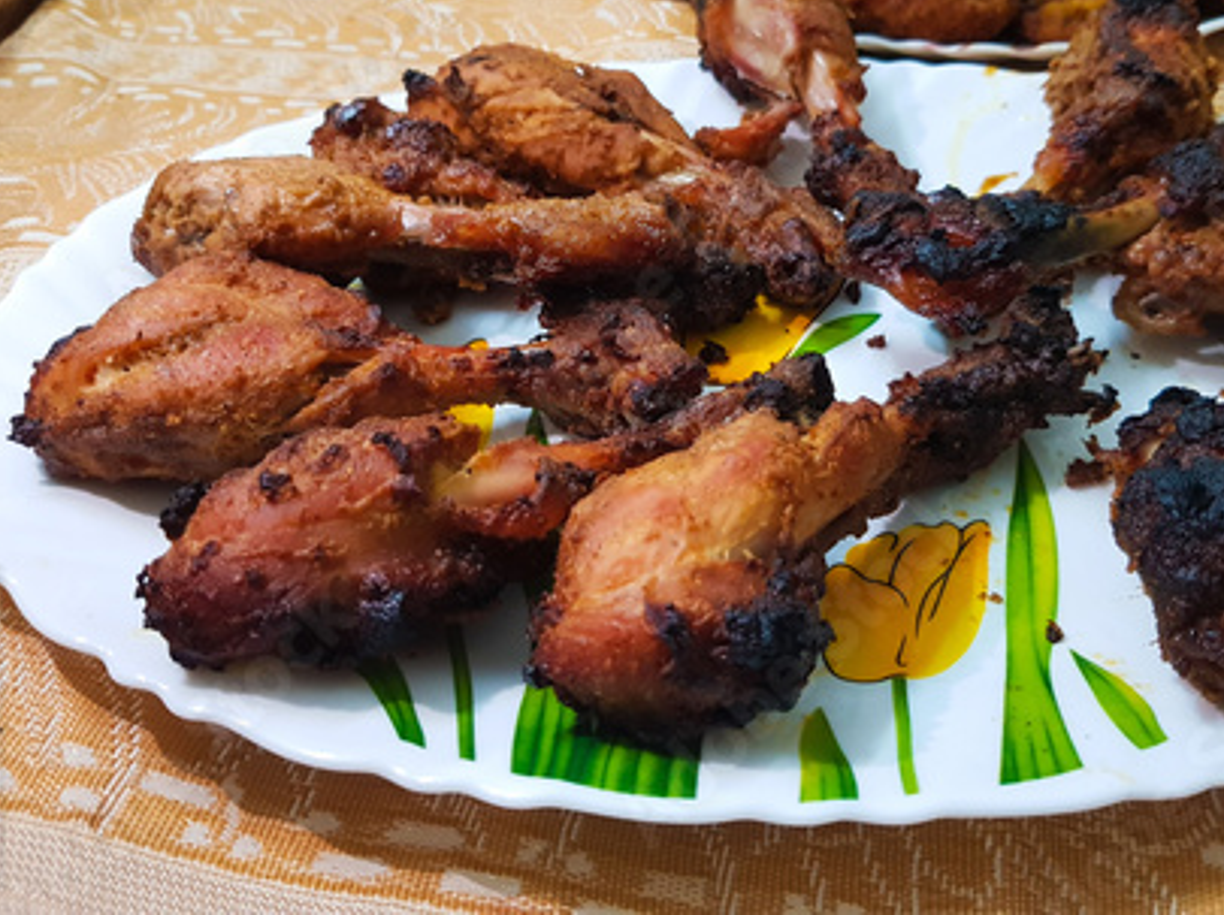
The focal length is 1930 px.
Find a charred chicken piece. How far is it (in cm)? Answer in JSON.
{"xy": [394, 526], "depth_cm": 32.0}
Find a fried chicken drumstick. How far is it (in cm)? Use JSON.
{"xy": [309, 369], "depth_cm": 35.2}
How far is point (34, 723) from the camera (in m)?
0.339
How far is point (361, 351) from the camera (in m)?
0.358
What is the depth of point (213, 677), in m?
0.320
